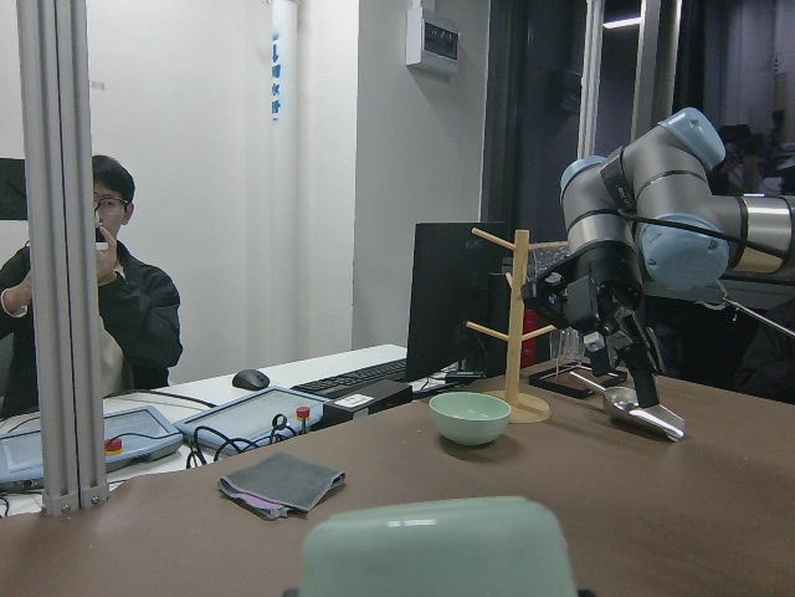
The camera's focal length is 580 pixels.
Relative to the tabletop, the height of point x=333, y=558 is 30 cm.
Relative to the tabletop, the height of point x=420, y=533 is 31 cm.
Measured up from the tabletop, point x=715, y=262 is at 33 cm.
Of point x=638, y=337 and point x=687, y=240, point x=687, y=240 is higher.
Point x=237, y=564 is 0 cm above the tabletop.
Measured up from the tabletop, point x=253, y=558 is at 0 cm.
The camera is 37 cm above the tabletop.
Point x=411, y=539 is 31 cm above the tabletop.
